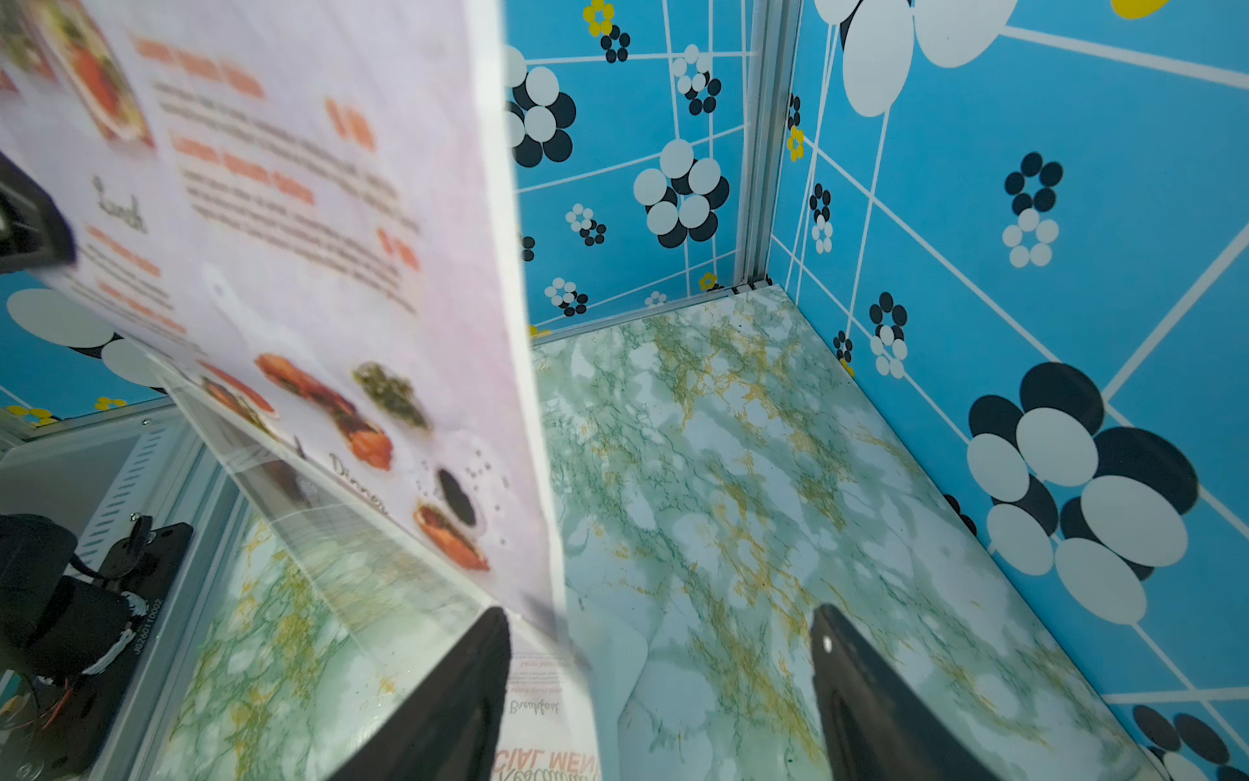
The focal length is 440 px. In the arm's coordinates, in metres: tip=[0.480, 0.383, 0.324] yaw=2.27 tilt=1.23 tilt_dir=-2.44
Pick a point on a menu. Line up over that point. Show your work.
Menu: pixel (262, 150)
Where the gripper would land: (655, 769)
Gap right in the image ≈ -0.056 m
Gap up in the image ≈ 0.037 m
Image right, in the arm's axes = (cos(yaw), sin(yaw)) = (cos(2.27), sin(2.27)) = (-0.644, 0.765)
Image up, in the arm's axes = (-sin(yaw), cos(yaw)) = (-0.765, -0.644)
Move = gap right × image right + gap up × image up = -0.056 × (-0.644, 0.765) + 0.037 × (-0.765, -0.644) = (0.008, -0.067) m
New position = tip + move = (0.480, 0.383) + (0.008, -0.067) = (0.488, 0.316) m
Distance to move = √(0.008² + (-0.067)²) = 0.067 m
Lined up to begin with (within 0.02 m)? 0.067 ≥ 0.02, so no
